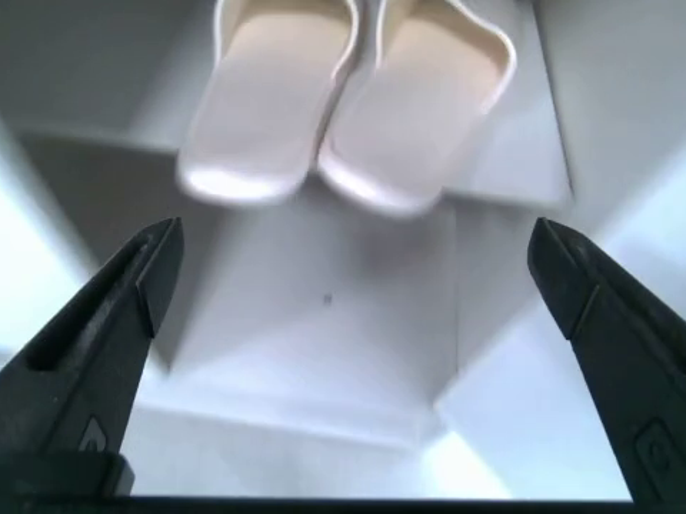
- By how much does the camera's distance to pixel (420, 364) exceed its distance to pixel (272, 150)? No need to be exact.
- The front-to-back separation from pixel (272, 150) back to pixel (420, 364) is 9 inches.
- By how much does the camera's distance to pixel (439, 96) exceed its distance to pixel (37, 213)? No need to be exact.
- The front-to-back separation from pixel (37, 213) back to pixel (439, 96) is 2 inches.
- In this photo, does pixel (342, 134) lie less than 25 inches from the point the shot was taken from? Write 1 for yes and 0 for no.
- 1
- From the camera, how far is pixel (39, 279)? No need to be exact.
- Measured from the camera, pixel (39, 279) is 11 inches away.
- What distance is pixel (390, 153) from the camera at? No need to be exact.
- Relative to the camera, pixel (390, 153) sits at a depth of 11 inches.
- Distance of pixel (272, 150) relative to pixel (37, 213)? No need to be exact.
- Going straight from pixel (37, 213) to pixel (272, 150) covers 5 inches.
